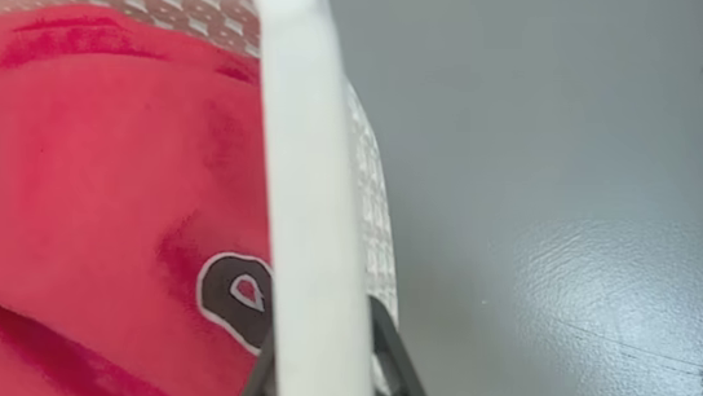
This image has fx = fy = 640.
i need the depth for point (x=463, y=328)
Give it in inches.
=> about 8.4 inches
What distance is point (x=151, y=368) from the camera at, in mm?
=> about 160 millimeters
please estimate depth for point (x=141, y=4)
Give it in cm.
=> about 19.2 centimeters
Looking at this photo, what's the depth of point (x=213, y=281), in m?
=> about 0.161 meters
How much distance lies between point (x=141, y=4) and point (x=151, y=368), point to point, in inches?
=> about 4.2 inches
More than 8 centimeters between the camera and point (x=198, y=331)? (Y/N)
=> Y
